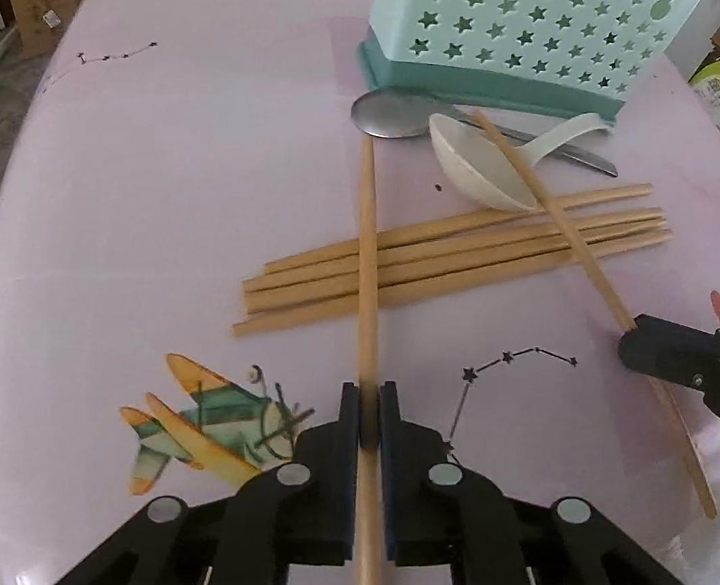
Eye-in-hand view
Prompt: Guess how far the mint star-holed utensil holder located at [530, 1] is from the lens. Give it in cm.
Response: ~15.1 centimeters

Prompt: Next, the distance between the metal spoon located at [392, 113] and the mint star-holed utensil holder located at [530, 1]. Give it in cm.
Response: ~9.5 centimeters

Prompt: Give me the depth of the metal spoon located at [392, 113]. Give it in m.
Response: ~0.201 meters

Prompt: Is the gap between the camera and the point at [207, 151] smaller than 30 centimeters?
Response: yes

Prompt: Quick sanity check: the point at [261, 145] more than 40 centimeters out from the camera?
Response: no

